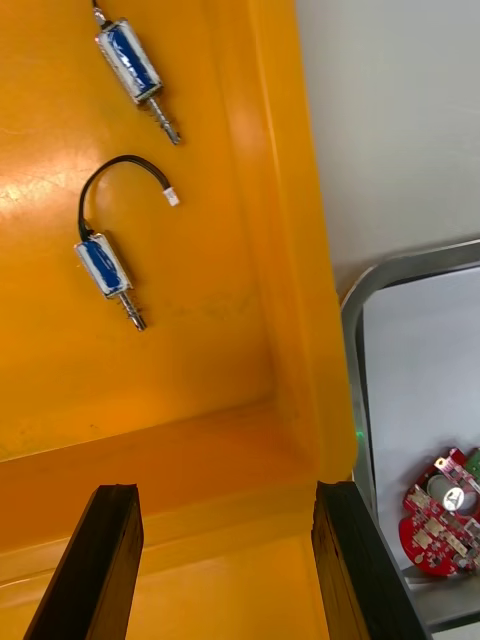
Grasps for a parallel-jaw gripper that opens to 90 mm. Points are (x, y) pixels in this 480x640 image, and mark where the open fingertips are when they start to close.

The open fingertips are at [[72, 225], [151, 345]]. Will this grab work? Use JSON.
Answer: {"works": false, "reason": "blocked"}

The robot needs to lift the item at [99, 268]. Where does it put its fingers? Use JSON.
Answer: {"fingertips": [[87, 300], [151, 267]]}

